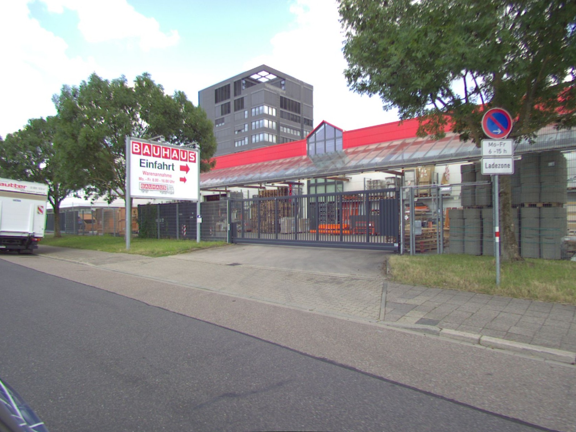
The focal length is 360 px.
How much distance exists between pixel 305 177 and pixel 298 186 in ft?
21.0

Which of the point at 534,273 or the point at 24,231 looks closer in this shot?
the point at 534,273

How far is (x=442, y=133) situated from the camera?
12350 mm

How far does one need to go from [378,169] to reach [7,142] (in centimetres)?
2806

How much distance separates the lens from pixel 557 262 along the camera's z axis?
9.13 m

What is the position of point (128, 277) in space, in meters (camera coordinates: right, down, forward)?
(-4.84, 1.81, 10.97)

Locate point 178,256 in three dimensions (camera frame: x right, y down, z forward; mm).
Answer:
(-4626, 1667, 15275)

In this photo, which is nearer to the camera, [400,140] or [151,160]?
[151,160]

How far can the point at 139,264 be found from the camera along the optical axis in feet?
44.9

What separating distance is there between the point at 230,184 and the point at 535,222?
28049mm

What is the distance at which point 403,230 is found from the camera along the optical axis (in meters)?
13.3

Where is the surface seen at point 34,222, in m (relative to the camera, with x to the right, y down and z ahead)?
(-12.97, 0.31, 18.56)

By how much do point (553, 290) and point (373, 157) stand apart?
24.8 m

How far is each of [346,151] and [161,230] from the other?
16970 millimetres

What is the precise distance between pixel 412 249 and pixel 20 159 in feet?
96.7

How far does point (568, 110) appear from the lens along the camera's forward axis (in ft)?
24.9

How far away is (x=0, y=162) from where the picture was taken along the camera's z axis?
2833 centimetres

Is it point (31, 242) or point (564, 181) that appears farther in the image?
point (31, 242)

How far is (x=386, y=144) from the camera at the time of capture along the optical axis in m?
29.4

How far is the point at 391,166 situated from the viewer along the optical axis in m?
23.8

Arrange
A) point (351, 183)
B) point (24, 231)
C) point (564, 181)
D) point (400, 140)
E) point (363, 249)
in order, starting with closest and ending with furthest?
point (564, 181), point (363, 249), point (24, 231), point (400, 140), point (351, 183)

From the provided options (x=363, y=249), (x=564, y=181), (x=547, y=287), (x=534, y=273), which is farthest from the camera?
(x=363, y=249)

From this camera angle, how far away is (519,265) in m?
8.16
